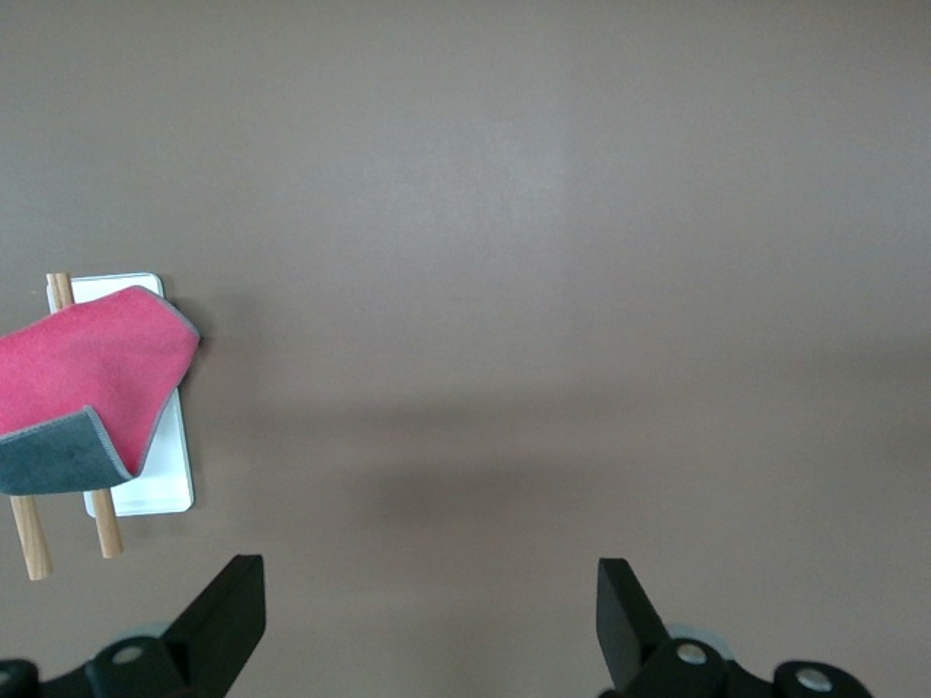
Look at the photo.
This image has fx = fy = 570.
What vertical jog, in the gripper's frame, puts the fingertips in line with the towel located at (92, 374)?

up: 21 mm

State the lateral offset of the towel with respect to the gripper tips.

left: 298 mm

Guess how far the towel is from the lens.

456 mm

